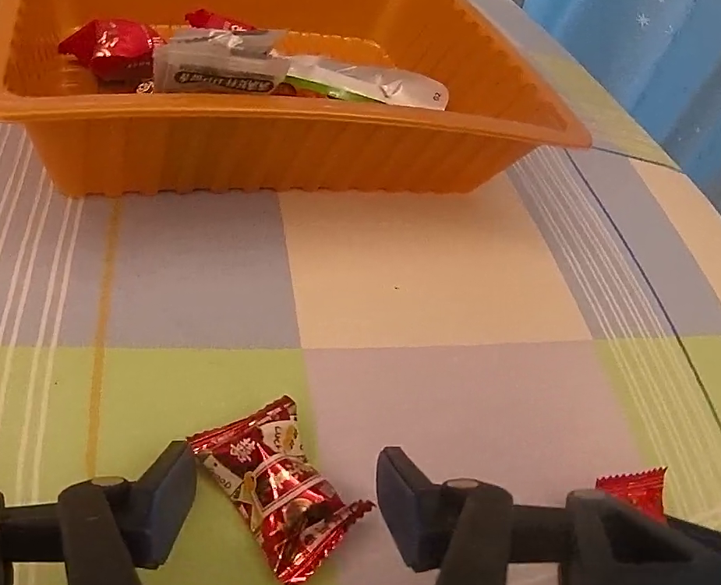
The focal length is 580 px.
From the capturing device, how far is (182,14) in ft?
1.071

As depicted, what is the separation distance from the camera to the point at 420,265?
0.848 ft

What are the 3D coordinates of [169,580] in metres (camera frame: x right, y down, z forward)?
(-0.051, 0.079, 0.139)

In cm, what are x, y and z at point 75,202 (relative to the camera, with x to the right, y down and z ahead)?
(-11.7, -3.9, 21.7)

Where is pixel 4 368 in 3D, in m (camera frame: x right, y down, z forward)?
(-0.114, 0.024, 0.161)

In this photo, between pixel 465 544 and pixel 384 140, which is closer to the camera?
pixel 465 544

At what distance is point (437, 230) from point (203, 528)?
0.180m

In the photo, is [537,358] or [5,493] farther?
[537,358]

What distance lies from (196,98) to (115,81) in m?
0.119

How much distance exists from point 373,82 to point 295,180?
0.271 ft

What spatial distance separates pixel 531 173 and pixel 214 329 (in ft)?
0.783

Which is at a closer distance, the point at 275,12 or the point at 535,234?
the point at 535,234

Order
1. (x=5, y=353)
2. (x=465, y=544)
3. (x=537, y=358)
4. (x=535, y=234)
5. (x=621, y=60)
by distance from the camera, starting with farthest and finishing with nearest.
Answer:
1. (x=621, y=60)
2. (x=535, y=234)
3. (x=537, y=358)
4. (x=5, y=353)
5. (x=465, y=544)

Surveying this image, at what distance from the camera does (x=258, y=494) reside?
15.4 cm

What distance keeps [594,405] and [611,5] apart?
2.479 feet

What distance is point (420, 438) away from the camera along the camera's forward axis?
0.198 meters

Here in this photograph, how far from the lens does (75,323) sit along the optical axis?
7.16 inches

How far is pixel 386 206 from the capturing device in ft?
0.912

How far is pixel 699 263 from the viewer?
1.184 ft

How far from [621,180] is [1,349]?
15.80 inches

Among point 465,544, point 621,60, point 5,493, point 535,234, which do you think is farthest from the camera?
point 621,60

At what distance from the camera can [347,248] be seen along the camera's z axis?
0.821ft

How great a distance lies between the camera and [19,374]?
0.162 metres
